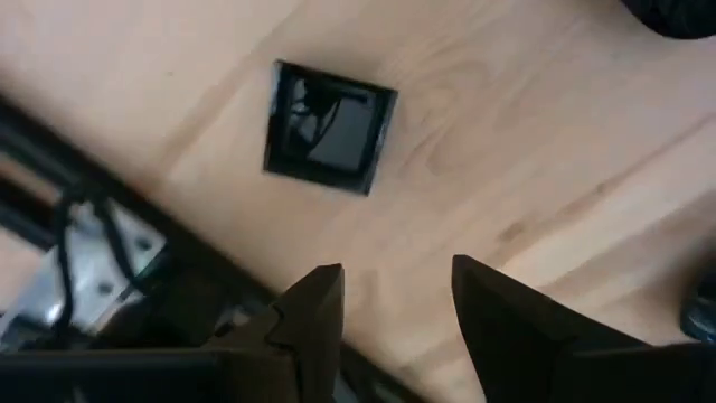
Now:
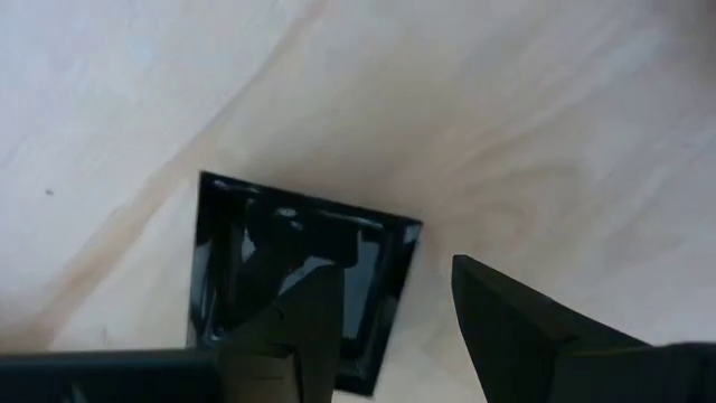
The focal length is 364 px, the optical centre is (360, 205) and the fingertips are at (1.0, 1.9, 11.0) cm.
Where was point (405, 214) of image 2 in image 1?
[388, 87]
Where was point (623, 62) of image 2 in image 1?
out of view
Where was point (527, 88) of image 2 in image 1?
[460, 14]
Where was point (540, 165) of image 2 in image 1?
[465, 61]
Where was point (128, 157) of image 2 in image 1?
[221, 49]
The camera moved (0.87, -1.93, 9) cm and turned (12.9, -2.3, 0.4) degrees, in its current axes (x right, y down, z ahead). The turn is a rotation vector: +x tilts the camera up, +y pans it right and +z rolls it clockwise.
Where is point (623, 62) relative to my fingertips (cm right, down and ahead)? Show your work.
In image 1: out of view, so can't triangulate
Estimated depth ≈ 9.7 cm
Right of the camera ≈ 7.1 cm
Down from the camera ≈ -3.9 cm
From the fingertips = (right, down, depth) - fingertips = (7.1, -3.9, 9.7) - (1.0, 1.9, 11.0) = (6.1, -5.8, -1.3) cm
Is that point where the fingertips would close? no
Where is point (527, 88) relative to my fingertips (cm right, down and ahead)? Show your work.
In image 1: (460, 14)
Lens distortion: small
Corrected for the turn = (460, 14) rotated by (-12.9, 2.3, -0.4) degrees = (466, 107)
Parallax in x = 466 - 527 = -61 px
Pixels from centre = 466 - 360 = 106 px
Depth = (focal length * move right - pixels from centre * move ahead) / parallax = (364 * 0.87 - 106 * 9) / (-61) = (316.68 - 954) / (-61) = -637.32 / (-61) = 10.4 cm
Right of the camera = (x - centre x) * depth / focal length = (527 - 360) * 10.4 / 364 = 4.8 cm
Down from the camera = (y - centre y) * depth / focal length = (88 - 205) * 10.4 / 364 = -3.3 cm
From the fingertips = (right, down, depth) - fingertips = (4.8, -3.3, 10.4) - (1.0, 1.9, 11.0) = (3.8, -5.2, -0.6) cm
Is that point where the fingertips would close? no
